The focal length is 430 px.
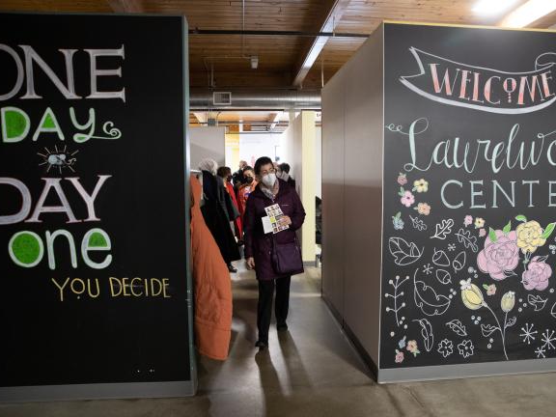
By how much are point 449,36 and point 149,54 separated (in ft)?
6.15

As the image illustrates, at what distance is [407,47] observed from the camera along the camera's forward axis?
2.67 m

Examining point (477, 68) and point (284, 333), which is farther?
point (284, 333)

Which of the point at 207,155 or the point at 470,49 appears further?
the point at 207,155

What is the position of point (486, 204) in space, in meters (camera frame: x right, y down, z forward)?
(1.39, -0.03, 2.81)

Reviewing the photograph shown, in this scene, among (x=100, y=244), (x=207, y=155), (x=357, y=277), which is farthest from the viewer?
(x=207, y=155)

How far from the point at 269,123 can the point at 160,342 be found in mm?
11298

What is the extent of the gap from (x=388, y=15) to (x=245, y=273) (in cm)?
390

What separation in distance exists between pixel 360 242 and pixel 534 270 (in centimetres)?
120

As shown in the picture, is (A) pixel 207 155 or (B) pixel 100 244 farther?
(A) pixel 207 155

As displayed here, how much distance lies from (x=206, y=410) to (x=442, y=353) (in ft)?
5.23

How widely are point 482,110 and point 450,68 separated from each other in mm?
356

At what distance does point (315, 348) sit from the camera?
3.45 m

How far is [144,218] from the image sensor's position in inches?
104

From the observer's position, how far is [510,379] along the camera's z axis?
288 cm

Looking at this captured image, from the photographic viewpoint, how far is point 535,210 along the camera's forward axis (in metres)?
2.86

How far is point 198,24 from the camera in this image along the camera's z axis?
18.5 feet

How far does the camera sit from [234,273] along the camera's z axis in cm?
598

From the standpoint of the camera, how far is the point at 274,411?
257 cm

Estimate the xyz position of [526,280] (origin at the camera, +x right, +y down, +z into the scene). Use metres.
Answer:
(1.71, 0.49, 2.88)

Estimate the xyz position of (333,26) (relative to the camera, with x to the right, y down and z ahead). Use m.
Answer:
(0.67, -2.20, 5.14)

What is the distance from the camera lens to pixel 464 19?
5641mm

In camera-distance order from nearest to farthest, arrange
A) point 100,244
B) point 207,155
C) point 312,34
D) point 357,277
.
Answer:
point 100,244, point 357,277, point 312,34, point 207,155
